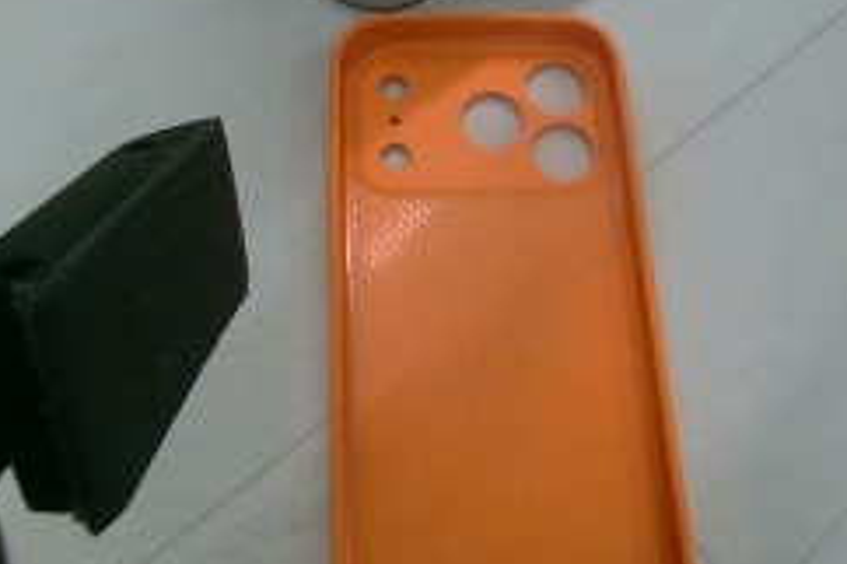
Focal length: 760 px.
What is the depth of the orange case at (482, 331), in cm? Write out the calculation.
Actual span ≈ 7.6 cm
Edges: (334, 333), (660, 329)
Span in the image = √((660 - 334)² + (333 - 329)²) = 326 px
Distance from the camera = focal length × actual span / span in the image = 760 × 7.6 / 326 = 17.7 cm
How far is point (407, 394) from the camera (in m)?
0.173
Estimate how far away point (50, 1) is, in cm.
20.2
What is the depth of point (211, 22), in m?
0.204
